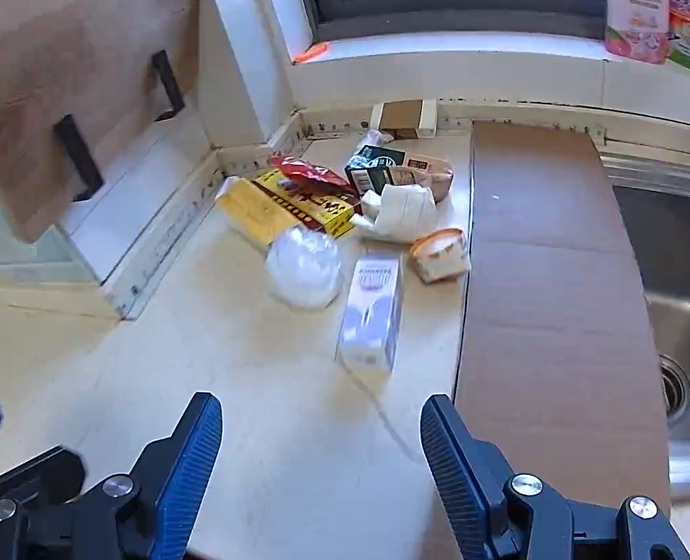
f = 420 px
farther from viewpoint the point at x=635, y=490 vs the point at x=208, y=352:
The point at x=208, y=352
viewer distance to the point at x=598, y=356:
32 cm
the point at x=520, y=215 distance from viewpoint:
46 cm
